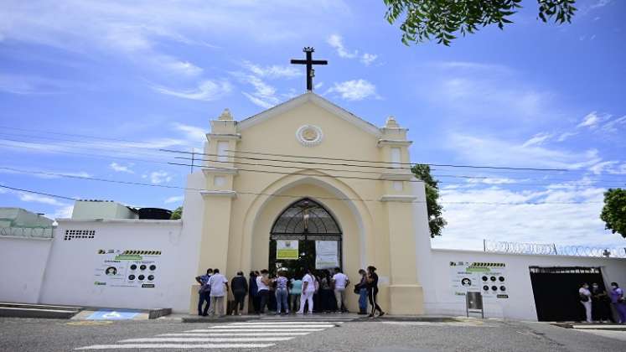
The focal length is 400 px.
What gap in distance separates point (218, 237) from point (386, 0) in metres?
10.1

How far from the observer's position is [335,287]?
12984 mm

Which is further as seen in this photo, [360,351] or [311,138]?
[311,138]

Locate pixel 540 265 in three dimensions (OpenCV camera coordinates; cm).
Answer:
(801, 314, 1389)

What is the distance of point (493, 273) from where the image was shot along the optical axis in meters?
13.7

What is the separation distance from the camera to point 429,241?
13969 millimetres

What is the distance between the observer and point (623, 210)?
1441 centimetres

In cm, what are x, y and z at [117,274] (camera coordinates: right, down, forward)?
(-638, 322, 1291)

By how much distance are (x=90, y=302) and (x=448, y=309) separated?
38.4 feet

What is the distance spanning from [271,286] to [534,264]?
30.2ft

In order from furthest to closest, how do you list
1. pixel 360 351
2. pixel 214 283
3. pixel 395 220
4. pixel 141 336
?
pixel 395 220, pixel 214 283, pixel 141 336, pixel 360 351

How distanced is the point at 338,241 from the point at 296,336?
7.77 metres

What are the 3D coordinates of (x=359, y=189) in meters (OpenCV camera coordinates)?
(1.71, 0.50, 14.38)

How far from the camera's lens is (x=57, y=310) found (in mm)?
11438

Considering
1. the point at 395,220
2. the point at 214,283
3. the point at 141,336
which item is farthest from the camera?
the point at 395,220

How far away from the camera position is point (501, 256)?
1383cm

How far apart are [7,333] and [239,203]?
743 centimetres

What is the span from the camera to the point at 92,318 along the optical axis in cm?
1096

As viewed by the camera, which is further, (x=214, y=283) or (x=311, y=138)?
(x=311, y=138)

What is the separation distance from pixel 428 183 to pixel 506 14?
23090 millimetres

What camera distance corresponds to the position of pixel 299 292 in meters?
12.8

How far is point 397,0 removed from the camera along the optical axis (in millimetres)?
4527

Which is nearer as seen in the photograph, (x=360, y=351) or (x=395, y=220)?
(x=360, y=351)
